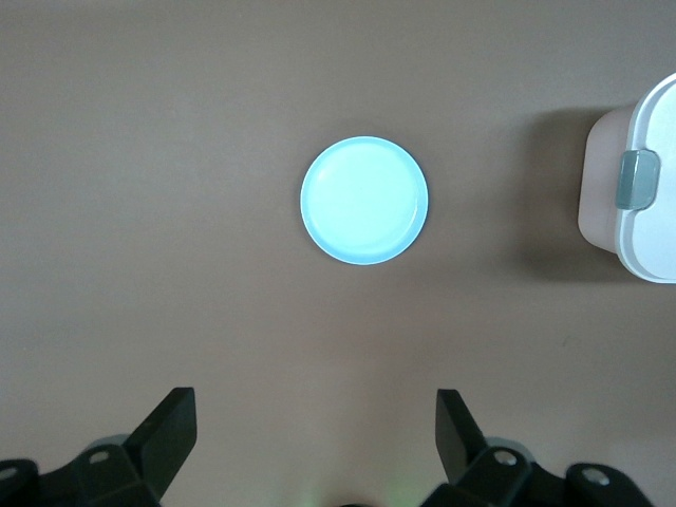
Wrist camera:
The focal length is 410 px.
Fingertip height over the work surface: 47 cm
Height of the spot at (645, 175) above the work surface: 16 cm
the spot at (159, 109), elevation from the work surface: 0 cm
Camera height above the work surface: 62 cm
